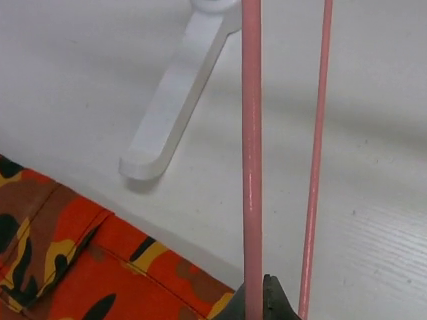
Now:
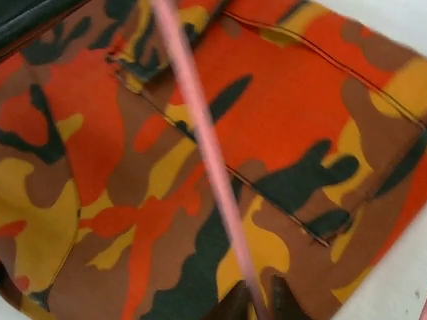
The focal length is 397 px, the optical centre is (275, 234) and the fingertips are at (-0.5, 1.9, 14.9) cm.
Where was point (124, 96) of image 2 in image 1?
[6, 315]
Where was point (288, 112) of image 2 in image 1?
out of view
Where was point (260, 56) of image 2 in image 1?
[121, 279]
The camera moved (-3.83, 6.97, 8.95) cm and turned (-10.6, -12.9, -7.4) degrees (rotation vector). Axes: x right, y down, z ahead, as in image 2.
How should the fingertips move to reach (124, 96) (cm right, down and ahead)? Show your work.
In image 1: (6, 315)
Lens distortion: small
With the camera's turn undone = (6, 315) rotated by (10.6, 12.9, 7.4) degrees = (121, 210)
Disparity in y = 210 - 96 = 114 px
Pixels from centre = 210 - 234 = -24 px
Depth = (focal length * move down - pixels from centre * move ahead) / disparity = (397 * 6.97 - (-24) * 8.95) / 114 = (2767.09 - (-214.8)) / 114 = 2981.89 / 114 = 26.2 cm
Right of the camera ~ -10.1 cm
Down from the camera ~ -9.2 cm
Offset = (right, down, depth) - fingertips = (-10.1, -9.2, 26.2) - (-0.5, 1.9, 14.9) = (-9.6, -11.1, 11.3) cm
Between the fingers? no
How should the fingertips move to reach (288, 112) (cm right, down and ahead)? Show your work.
In image 1: out of view, so can't triangulate
Estimated depth ~ 20.3 cm
Right of the camera = (x - centre x) * depth / focal length = (288 - 275) * 20.3 / 397 = 0.7 cm
Down from the camera = (y - centre y) * depth / focal length = (112 - 234) * 20.3 / 397 = -6.2 cm
Offset = (right, down, depth) - fingertips = (0.7, -6.2, 20.3) - (-0.5, 1.9, 14.9) = (1.2, -8.1, 5.4) cm
Between the fingers? no
